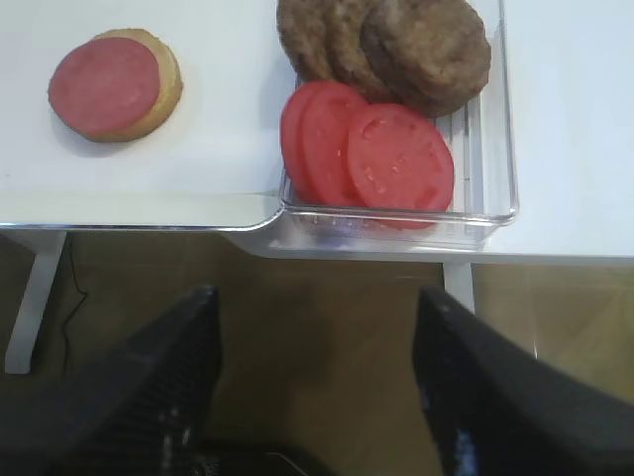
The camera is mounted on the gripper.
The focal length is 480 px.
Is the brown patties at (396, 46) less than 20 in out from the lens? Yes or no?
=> yes
